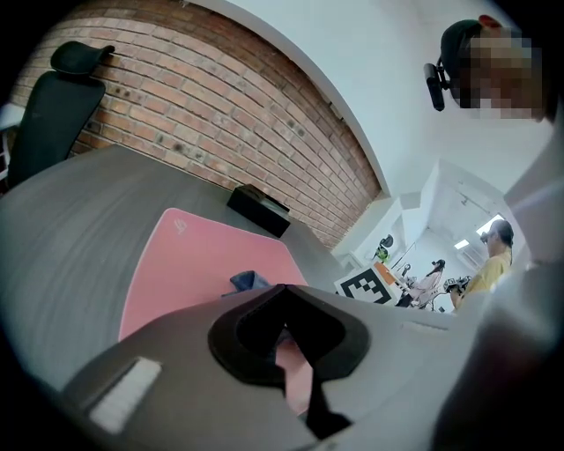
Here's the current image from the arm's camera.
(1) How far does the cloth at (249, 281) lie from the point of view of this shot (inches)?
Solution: 9.1 in
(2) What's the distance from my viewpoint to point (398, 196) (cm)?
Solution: 107.0 cm
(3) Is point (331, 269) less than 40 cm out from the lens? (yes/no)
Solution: no
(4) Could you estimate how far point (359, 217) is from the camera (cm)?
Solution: 128.7 cm
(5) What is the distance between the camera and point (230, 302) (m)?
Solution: 0.067 m
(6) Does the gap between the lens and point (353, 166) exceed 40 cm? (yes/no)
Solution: yes
